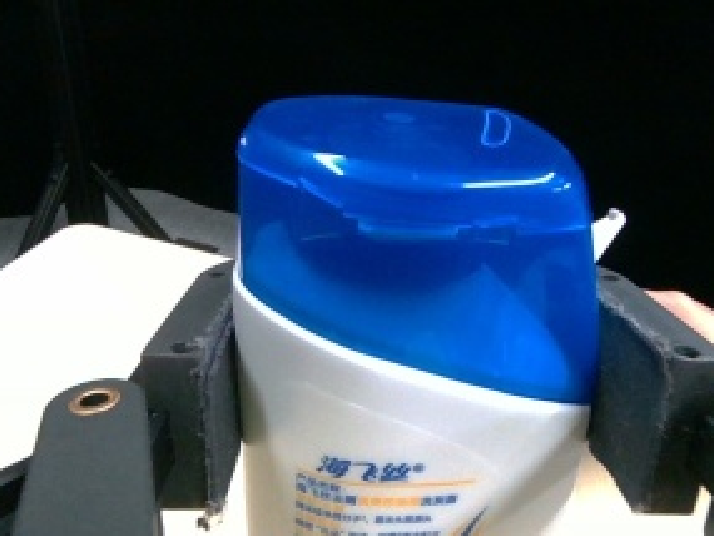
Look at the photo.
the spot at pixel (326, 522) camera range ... 0.078 m
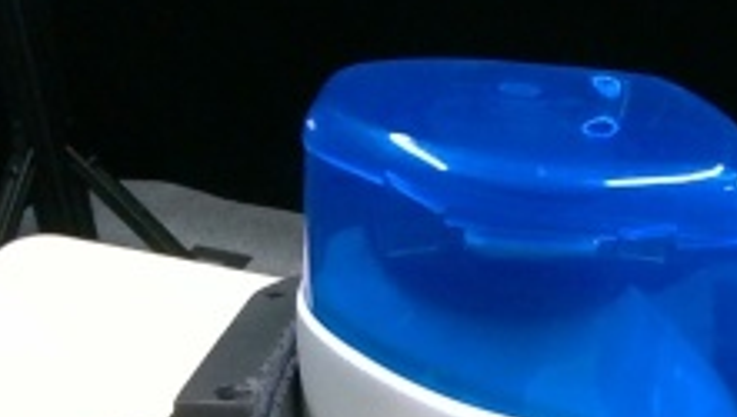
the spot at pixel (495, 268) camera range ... 0.065 m
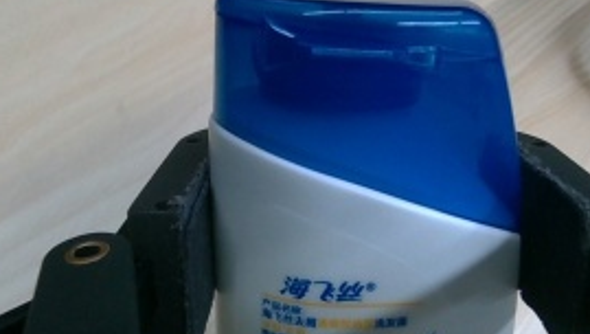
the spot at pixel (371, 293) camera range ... 0.075 m
